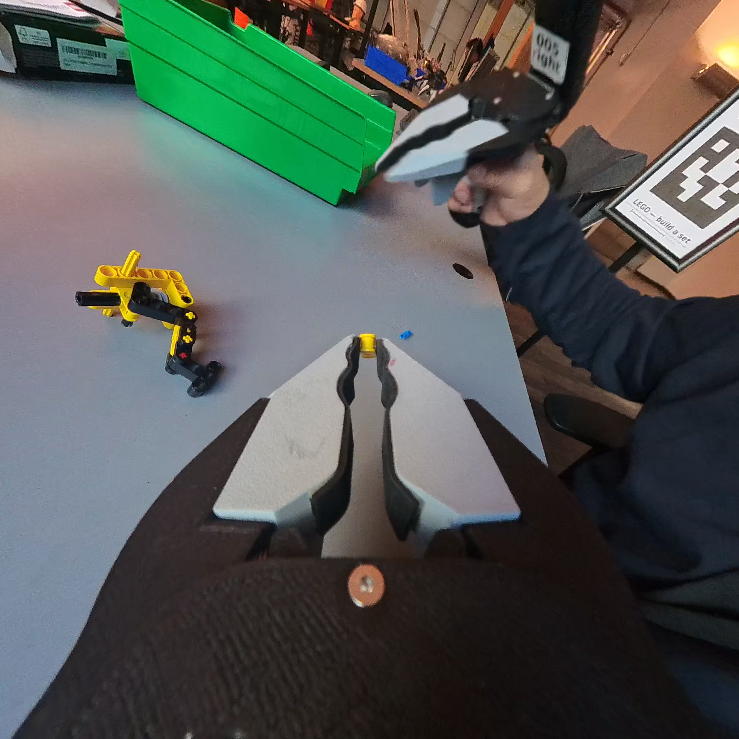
Q: Which is at a greater distance from the camera, the green bin at pixel [259, 100] or the tiny blue pin at pixel [406, 334]?
A) the green bin
B) the tiny blue pin
A: A
Q: Judge whether the grey table at pixel [280, 239] lies more than 77 centimetres away from the camera.
A) Yes
B) No
A: B
Q: Is the camera more than 4 centimetres away from the surface at [9, 660]?
A) No
B) Yes
A: B
